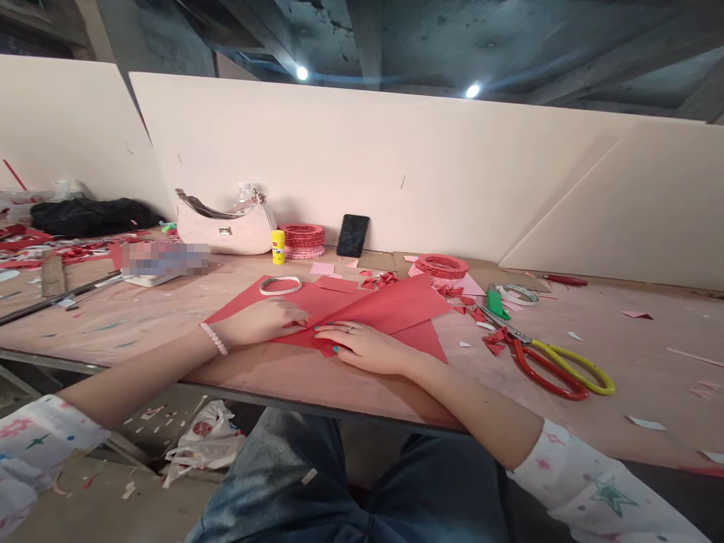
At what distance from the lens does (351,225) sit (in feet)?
2.27

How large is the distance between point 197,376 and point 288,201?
1.946ft

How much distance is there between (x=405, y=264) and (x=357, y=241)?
16.9cm

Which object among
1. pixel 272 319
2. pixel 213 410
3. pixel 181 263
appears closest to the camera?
pixel 272 319

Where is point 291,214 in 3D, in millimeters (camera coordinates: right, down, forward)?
(-213, -226, 697)

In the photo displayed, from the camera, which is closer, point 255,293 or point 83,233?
point 255,293

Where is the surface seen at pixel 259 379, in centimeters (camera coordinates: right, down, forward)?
(-12.8, 17.7, 28.7)

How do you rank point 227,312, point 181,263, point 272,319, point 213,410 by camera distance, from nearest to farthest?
point 272,319 < point 227,312 < point 181,263 < point 213,410

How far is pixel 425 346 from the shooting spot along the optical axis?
393mm

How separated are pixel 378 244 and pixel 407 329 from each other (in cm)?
40.2

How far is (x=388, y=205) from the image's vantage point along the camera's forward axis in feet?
2.21

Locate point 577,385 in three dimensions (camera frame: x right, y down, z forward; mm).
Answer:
(304, 216, 360)

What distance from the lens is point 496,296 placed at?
22.60 inches

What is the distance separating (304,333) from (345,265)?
30.5cm

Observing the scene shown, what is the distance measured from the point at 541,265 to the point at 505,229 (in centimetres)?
23.9

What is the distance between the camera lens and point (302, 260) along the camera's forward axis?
0.65m

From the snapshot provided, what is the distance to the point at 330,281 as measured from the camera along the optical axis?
0.55m

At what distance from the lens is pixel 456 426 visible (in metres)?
0.27

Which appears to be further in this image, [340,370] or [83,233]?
[83,233]

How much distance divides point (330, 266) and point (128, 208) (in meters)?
0.69

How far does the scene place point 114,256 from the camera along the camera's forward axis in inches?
20.50

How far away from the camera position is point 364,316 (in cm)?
42.9
